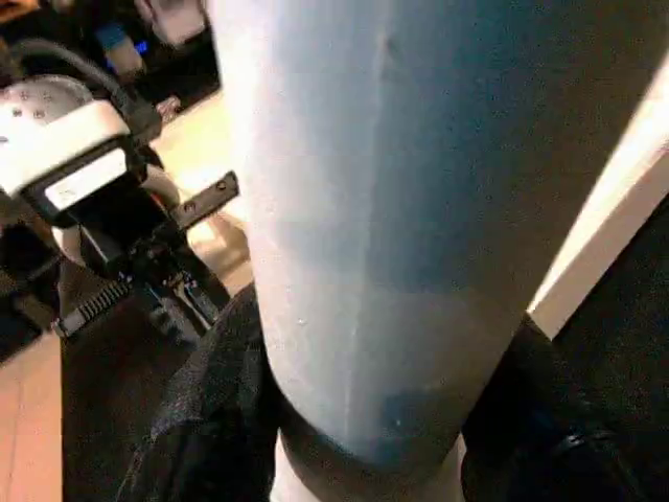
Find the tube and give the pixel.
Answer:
(365, 209)

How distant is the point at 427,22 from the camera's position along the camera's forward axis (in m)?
0.033

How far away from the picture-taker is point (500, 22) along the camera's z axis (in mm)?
33
